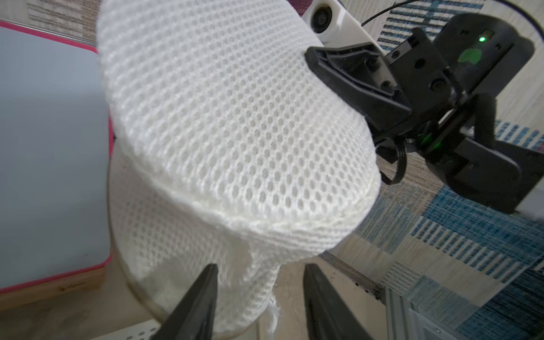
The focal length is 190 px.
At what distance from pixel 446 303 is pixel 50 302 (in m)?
0.897

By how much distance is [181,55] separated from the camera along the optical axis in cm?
7.9

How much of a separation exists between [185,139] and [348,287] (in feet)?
2.119

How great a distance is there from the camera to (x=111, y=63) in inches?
2.60

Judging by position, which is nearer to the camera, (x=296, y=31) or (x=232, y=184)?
(x=232, y=184)

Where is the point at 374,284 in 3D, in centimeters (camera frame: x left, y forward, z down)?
(-35.2, 59.7, 35.2)

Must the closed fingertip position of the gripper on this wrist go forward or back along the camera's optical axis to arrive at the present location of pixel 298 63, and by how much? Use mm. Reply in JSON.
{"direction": "forward", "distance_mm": 19}

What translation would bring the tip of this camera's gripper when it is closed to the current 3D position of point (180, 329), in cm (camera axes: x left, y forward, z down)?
(2.5, -3.7, -0.3)

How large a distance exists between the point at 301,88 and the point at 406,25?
52.6 cm

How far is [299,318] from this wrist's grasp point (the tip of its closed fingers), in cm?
43.9

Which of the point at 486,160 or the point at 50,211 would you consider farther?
the point at 50,211

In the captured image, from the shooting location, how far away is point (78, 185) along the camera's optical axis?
11.04 inches

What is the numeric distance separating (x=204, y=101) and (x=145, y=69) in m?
0.022

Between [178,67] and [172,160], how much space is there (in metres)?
0.037

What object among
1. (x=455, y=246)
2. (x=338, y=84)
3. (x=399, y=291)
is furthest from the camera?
(x=399, y=291)

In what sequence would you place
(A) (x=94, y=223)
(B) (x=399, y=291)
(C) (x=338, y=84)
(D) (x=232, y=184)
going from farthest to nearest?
(B) (x=399, y=291)
(A) (x=94, y=223)
(C) (x=338, y=84)
(D) (x=232, y=184)

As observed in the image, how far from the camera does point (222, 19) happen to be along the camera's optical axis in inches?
3.88

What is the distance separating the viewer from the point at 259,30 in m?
0.109

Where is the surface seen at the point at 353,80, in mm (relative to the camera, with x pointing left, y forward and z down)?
(-58, 121, -51)

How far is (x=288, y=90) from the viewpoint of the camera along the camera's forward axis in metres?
0.102

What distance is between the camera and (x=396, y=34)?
1.480 feet

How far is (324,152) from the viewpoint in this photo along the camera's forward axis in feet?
0.295

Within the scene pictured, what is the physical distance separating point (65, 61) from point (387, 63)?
1.163 ft

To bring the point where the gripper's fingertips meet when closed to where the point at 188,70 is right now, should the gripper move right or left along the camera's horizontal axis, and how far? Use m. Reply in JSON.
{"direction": "left", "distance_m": 0.030}

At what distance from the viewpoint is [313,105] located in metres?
0.103

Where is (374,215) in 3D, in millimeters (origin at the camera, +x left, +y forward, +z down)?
(-327, 556, 139)

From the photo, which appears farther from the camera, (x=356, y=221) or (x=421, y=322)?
(x=421, y=322)
